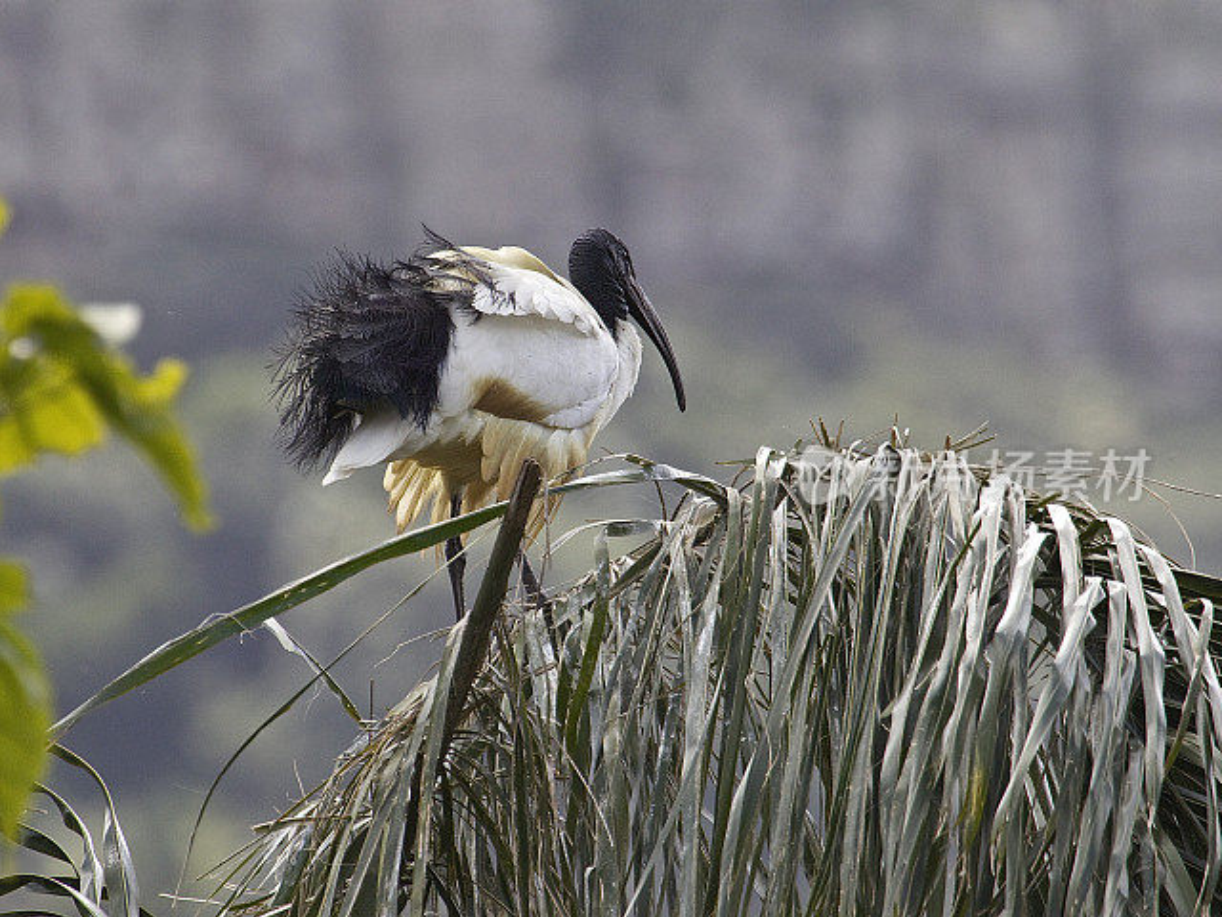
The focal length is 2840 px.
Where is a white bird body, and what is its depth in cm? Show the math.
Location: (464, 367)
Edge pixels: (285, 409), (659, 325)
Apparent size = √((659 - 285)² + (409 - 325)²) = 383 px
Real size ≈ 43.0 cm
Depth = focal length · real size / apparent size = 2840 · 43.0 / 383 = 318.9 cm
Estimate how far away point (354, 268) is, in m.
3.100
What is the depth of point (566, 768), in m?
1.933
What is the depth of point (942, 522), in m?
1.886
